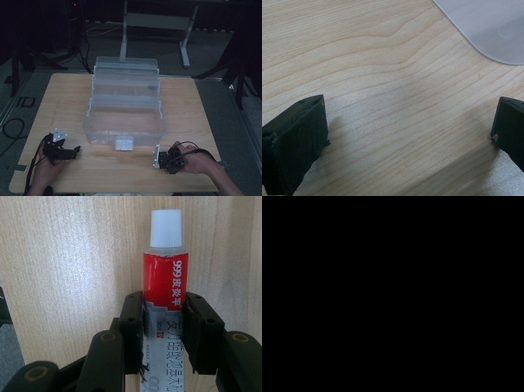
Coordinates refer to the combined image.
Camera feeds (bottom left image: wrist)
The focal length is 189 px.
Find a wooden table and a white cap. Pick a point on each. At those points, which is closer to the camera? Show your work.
Wooden table: pixel (68, 261), depth: about 10.0 cm
White cap: pixel (167, 229), depth: about 6.9 cm
Compare the depths: 6.9 < 10.0
Closer: white cap
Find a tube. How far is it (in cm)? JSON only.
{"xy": [163, 269], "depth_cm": 7.3}
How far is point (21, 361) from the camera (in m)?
0.816
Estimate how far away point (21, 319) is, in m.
0.110
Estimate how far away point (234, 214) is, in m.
0.098
